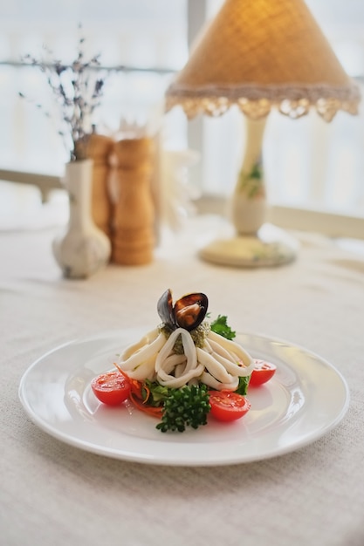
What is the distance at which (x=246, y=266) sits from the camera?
50.2 inches

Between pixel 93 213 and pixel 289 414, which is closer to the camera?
pixel 289 414

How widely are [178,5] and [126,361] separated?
2697 millimetres

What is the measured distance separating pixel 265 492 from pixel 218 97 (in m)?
0.75

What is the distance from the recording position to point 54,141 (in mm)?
2529

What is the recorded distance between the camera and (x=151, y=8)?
273 cm

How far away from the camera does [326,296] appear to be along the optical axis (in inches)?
44.2

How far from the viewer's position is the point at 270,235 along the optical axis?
1.35 m

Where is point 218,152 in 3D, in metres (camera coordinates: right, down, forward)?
(0.13, -0.44, 2.36)

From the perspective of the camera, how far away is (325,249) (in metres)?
1.38

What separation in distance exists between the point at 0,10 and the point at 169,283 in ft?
7.95

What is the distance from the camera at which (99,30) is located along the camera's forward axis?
9.18 feet

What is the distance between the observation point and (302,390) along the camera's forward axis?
0.71 meters

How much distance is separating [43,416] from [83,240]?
0.59 metres

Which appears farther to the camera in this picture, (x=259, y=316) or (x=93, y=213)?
(x=93, y=213)

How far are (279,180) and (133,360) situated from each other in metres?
1.93

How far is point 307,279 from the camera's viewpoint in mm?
1204

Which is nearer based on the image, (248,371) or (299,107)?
(248,371)

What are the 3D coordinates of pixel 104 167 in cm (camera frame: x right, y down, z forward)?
(-15, -21, 128)

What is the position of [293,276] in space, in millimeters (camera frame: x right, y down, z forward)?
(211, 6, 1228)

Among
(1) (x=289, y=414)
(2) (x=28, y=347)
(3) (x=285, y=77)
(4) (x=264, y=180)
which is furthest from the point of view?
(4) (x=264, y=180)

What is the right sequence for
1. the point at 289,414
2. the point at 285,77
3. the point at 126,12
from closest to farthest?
the point at 289,414 < the point at 285,77 < the point at 126,12

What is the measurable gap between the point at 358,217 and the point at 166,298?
3.03ft
